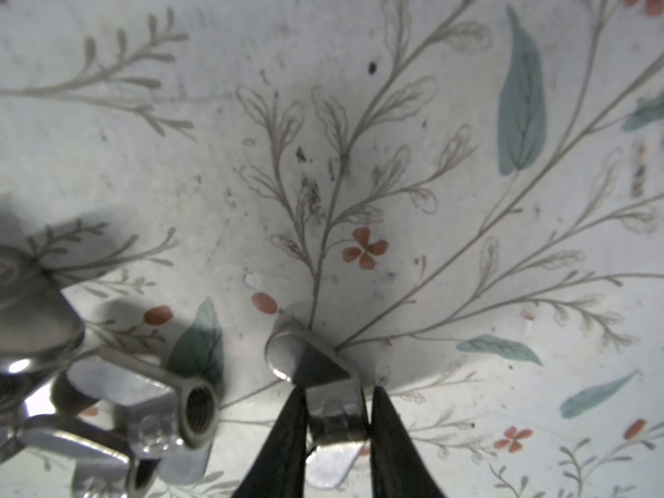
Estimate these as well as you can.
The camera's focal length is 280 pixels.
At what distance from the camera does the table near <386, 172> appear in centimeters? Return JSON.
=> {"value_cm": 7.2}
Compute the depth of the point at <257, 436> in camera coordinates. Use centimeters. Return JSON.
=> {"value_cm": 10.4}
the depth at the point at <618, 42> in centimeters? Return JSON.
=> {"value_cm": 6.4}
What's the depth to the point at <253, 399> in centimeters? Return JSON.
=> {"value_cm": 9.7}
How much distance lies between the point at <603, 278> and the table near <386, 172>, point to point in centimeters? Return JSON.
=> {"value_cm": 8.0}
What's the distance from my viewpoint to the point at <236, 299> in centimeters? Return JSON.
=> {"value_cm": 8.3}
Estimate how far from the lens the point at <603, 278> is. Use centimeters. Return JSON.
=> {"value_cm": 8.7}
